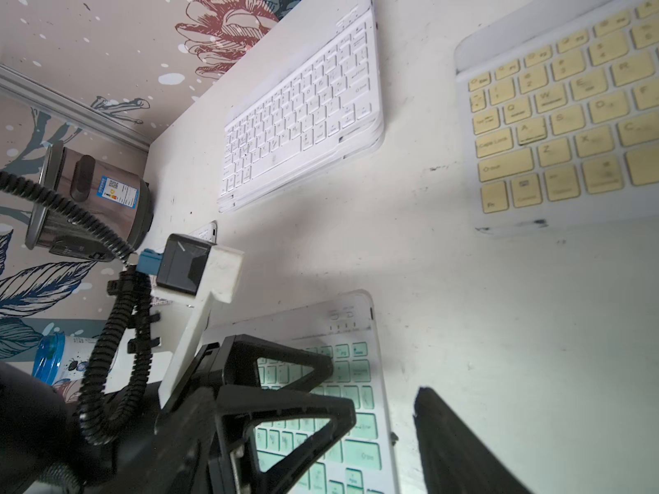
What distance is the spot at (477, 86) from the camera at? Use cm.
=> 21.3
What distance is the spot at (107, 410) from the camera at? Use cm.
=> 14.4
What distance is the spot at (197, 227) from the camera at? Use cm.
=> 44.8
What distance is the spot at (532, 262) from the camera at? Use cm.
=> 17.1
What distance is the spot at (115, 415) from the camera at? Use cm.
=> 14.6
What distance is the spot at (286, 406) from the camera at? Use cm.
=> 14.7
